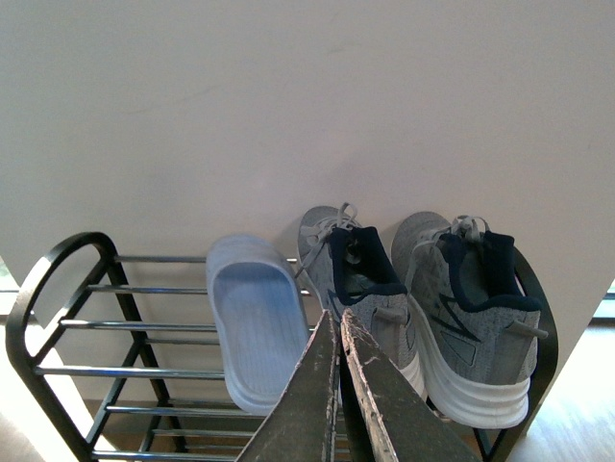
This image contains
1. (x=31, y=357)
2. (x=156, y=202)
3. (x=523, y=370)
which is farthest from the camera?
(x=156, y=202)

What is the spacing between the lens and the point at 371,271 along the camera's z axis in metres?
0.350

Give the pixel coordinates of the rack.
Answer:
[58, 288]

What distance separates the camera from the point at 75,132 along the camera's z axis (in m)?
0.449

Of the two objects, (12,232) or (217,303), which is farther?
(12,232)

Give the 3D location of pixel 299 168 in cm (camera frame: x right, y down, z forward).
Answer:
(-1.0, -8.1, 46.7)

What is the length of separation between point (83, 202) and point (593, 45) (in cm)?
62.3

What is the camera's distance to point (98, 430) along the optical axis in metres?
0.500

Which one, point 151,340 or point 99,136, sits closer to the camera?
point 99,136

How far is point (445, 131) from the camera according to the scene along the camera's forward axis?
44.1cm

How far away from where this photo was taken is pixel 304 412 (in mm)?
64

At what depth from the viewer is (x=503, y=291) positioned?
295 mm

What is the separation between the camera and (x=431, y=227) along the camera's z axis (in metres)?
0.432

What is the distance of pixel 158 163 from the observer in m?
0.468

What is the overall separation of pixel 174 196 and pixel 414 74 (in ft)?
1.058

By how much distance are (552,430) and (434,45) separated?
88.4 cm

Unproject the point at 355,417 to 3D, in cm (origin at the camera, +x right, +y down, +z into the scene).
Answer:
(1.0, 3.8, 7.9)

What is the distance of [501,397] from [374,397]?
0.847 feet

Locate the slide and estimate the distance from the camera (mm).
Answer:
[252, 332], 385 mm
